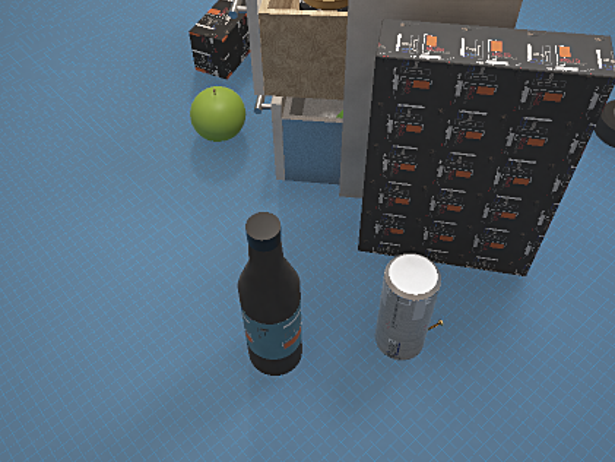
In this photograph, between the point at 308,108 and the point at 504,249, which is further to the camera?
the point at 308,108

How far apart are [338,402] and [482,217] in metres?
0.251

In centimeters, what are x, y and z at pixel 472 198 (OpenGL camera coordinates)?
(17.2, 3.5, -69.6)

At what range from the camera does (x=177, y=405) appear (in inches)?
27.25

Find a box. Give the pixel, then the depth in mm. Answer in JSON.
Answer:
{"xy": [221, 38], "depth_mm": 949}

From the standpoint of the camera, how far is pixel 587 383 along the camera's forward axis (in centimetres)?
71.2

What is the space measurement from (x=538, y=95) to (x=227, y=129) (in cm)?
43.6

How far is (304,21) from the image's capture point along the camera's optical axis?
664 millimetres

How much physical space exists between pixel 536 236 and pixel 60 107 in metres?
0.707

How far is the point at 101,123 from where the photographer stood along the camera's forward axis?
0.952 metres

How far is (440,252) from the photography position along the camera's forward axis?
2.564 feet

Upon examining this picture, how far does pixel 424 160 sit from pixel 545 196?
0.415 feet

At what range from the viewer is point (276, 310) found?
1.978 feet

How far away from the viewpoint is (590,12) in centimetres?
109.3

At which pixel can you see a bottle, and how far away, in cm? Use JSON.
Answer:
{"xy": [270, 298], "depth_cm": 59.4}

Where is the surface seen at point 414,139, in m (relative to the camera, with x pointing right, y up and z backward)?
(0.104, 0.090, -0.643)

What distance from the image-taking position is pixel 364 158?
0.800 metres

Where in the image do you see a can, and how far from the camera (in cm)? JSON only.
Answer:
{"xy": [406, 304], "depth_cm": 62.8}
